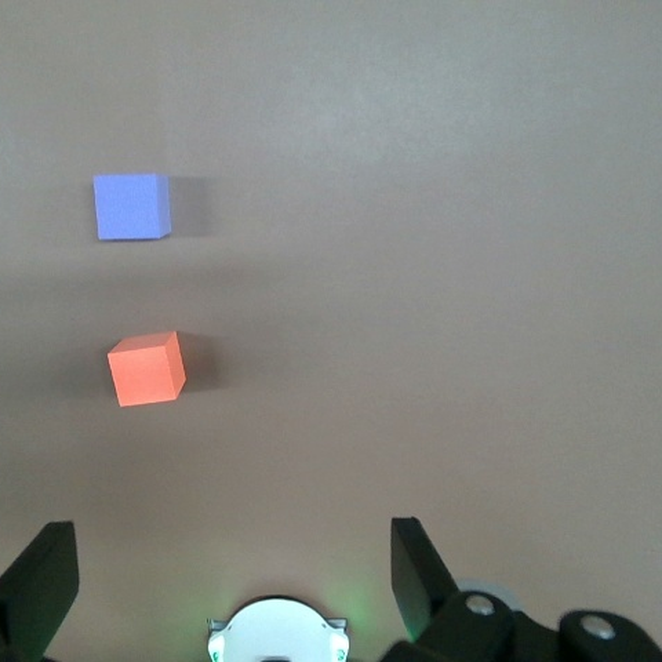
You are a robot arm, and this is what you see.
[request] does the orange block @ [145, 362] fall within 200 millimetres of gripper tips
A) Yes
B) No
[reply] B
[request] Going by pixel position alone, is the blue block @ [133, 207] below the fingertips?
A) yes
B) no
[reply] B
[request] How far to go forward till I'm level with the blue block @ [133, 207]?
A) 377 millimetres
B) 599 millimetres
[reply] A
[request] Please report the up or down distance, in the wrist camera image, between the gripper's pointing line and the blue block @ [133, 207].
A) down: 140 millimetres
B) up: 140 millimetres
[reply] B
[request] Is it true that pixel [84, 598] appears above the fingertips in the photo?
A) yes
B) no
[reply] B
